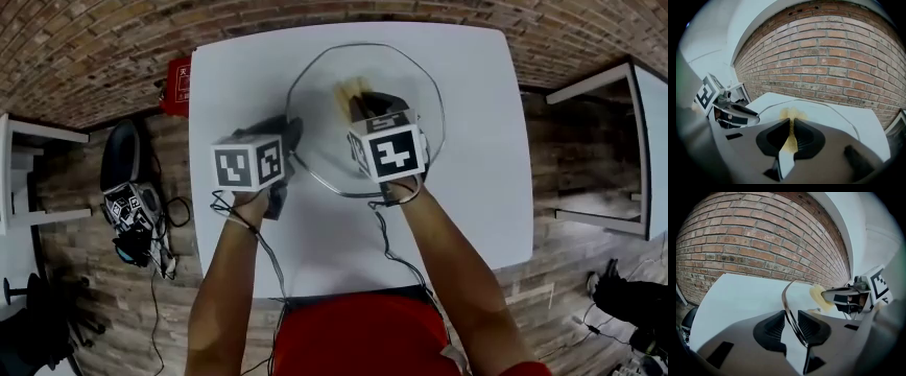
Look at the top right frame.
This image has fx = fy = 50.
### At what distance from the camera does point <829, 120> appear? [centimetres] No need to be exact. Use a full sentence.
The range from the camera to point <829, 120> is 19cm.

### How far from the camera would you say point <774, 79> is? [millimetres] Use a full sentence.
Looking through the camera, point <774, 79> is about 541mm away.

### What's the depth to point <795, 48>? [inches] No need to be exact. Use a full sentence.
Relative to the camera, point <795, 48> sits at a depth of 13in.

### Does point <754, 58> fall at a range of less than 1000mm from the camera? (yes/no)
yes

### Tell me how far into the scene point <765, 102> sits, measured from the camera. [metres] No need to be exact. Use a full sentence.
Point <765, 102> lies at roughly 0.34m from the camera.

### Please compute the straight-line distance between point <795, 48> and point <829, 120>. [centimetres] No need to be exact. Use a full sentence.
Between point <795, 48> and point <829, 120>, the distance is 47cm.

